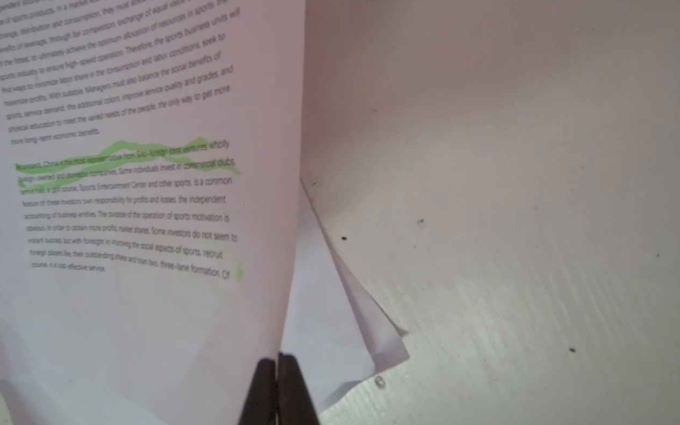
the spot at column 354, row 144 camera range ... 155mm
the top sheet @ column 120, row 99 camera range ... 152mm
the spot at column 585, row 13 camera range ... 139mm
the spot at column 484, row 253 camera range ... 162mm
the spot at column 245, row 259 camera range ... 163mm
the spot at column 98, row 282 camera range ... 174mm
